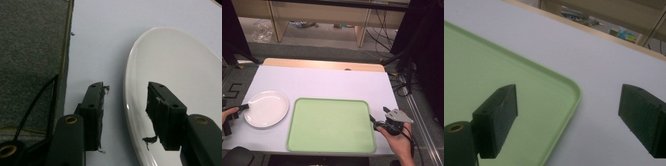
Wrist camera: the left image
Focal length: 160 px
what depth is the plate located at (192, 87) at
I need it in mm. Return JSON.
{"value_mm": 181}
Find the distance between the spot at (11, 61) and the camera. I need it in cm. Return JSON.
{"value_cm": 67.2}
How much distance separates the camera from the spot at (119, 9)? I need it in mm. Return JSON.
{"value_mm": 175}
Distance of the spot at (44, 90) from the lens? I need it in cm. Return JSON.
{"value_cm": 70.3}
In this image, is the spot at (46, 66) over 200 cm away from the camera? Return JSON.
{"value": false}
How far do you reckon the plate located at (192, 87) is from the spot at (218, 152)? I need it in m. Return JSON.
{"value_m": 0.146}
